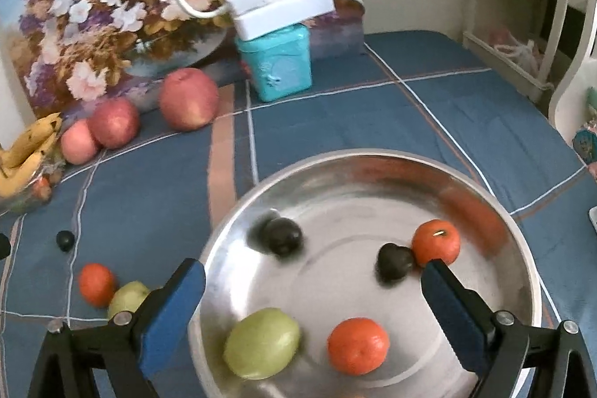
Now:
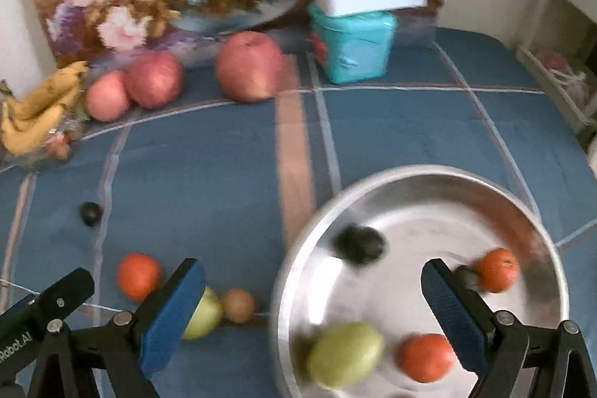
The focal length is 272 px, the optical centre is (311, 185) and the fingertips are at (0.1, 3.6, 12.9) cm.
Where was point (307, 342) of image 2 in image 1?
[223, 333]
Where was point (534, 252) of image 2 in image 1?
[483, 219]
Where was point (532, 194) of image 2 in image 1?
[478, 164]
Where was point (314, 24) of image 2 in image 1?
[239, 51]
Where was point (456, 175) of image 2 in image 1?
[373, 154]
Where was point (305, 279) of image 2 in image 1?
[221, 274]
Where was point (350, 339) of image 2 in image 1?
[260, 325]
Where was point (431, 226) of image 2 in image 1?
[357, 211]
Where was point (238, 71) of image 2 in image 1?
[174, 103]
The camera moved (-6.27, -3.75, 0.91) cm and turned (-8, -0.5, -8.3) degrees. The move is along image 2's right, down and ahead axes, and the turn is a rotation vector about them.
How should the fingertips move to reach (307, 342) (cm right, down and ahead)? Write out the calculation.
In image 1: (223, 333)
Lens distortion: too large to triangulate
Depth ≈ 15.9 cm
Right of the camera ≈ -0.3 cm
Down from the camera ≈ 10.4 cm
From the fingertips = (right, down, depth) - fingertips = (-0.3, 10.4, 15.9) - (0.1, 3.6, 12.9) = (-0.4, 6.8, 3.0) cm
Is that point where the fingertips would close? no
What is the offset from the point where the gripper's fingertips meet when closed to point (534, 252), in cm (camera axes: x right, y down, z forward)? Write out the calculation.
In image 1: (483, 219)
Lens distortion: too large to triangulate
Depth ≈ 16.7 cm
Right of the camera ≈ 19.0 cm
Down from the camera ≈ 5.7 cm
From the fingertips = (right, down, depth) - fingertips = (19.0, 5.7, 16.7) - (0.1, 3.6, 12.9) = (18.9, 2.1, 3.8) cm
Is that point where the fingertips would close? no
